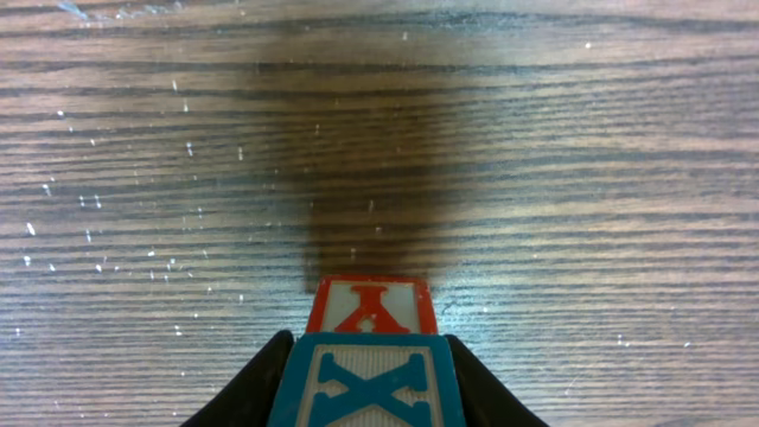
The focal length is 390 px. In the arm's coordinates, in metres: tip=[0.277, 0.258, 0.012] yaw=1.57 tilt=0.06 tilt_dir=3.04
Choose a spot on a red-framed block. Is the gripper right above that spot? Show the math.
Red-framed block: at (377, 304)
Spot straight below the gripper: (375, 307)
Offset right in the picture ≈ 0.001 m
Offset up in the picture ≈ 0.011 m
Picture right, in the arm's axes = (cos(yaw), sin(yaw)) = (cos(1.57), sin(1.57)) = (0.001, 1.000)
Picture up, in the arm's axes = (-sin(yaw), cos(yaw)) = (-1.000, 0.001)
Move = offset right * picture right + offset up * picture up = 0.001 * (0.001, 1.000) + 0.011 * (-1.000, 0.001) = (-0.011, 0.001) m
New position = tip + move = (0.277, 0.258) + (-0.011, 0.001) = (0.266, 0.259) m
Length of the move = sqrt((-0.011)^2 + 0.001^2) = 0.011 m
Lined up (within 0.02 m)? 0.011 < 0.02, so yes
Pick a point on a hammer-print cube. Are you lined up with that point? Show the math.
Hammer-print cube: at (362, 378)
Spot straight below the gripper: (375, 307)
Offset right in the picture ≈ -0.002 m
Offset up in the picture ≈ 0.015 m (measured in the arm's xy plane; from this camera angle, the point appears below the landing spot)
Picture right, in the arm's axes = (cos(yaw), sin(yaw)) = (cos(1.57), sin(1.57)) = (0.001, 1.000)
Picture up, in the arm's axes = (-sin(yaw), cos(yaw)) = (-1.000, 0.001)
Move = offset right * picture right + offset up * picture up = -0.002 * (0.001, 1.000) + 0.015 * (-1.000, 0.001) = (-0.015, -0.002) m
New position = tip + move = (0.277, 0.258) + (-0.015, -0.002) = (0.262, 0.256) m
Length of the move = sqrt((-0.015)^2 + (-0.002)^2) = 0.015 m
Lined up (within 0.02 m)? 0.015 < 0.02, so yes
